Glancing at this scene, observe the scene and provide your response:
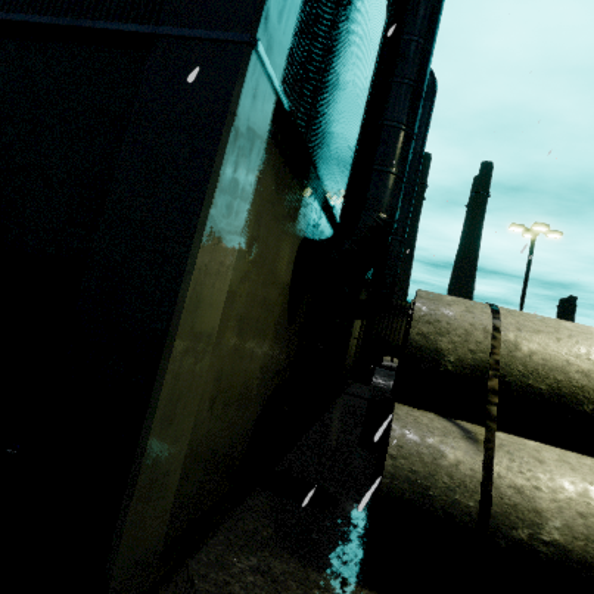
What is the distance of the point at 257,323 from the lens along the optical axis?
6.87 m

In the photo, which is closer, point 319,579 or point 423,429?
point 319,579

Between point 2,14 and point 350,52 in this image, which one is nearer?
point 2,14

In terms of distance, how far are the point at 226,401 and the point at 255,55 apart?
4228 millimetres

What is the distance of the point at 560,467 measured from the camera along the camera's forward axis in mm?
5993

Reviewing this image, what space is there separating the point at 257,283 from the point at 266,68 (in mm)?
2927

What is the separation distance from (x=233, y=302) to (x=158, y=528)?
2417 mm

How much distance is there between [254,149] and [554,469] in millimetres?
5137

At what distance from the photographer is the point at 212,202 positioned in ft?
13.0

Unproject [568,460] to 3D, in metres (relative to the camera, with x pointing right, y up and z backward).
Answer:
(3.32, -1.96, -6.14)

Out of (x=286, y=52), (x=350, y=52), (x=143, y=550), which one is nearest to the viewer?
(x=143, y=550)

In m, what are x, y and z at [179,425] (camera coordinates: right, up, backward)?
(-1.09, -1.14, -4.40)

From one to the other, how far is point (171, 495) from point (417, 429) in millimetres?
3191

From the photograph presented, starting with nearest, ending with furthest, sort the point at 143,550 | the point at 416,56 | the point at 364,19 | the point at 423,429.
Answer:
the point at 143,550 < the point at 423,429 < the point at 416,56 < the point at 364,19

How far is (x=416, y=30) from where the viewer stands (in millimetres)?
8139

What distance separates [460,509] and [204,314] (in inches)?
149

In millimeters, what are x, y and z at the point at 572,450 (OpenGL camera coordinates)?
(3698, -2015, -6719)

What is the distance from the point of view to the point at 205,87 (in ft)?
13.1

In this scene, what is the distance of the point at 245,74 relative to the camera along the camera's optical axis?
397 centimetres

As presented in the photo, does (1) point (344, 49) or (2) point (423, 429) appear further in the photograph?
(1) point (344, 49)

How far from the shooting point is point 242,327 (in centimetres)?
625

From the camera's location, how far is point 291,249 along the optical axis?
25.6 ft

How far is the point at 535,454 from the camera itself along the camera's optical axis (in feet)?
20.2
